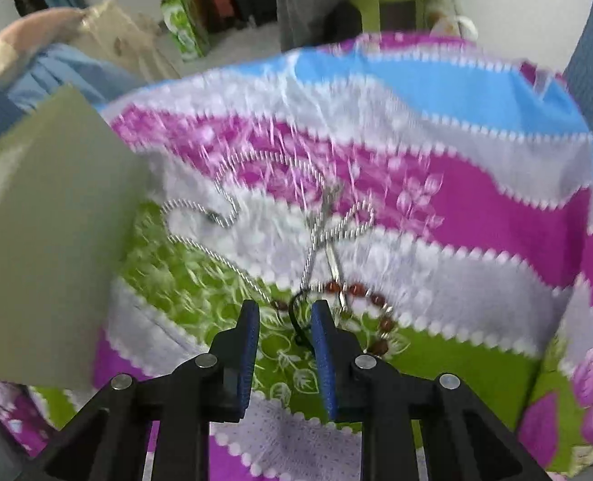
camera range to point column 127, row 188:
17.5 centimeters
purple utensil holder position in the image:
No purple utensil holder visible
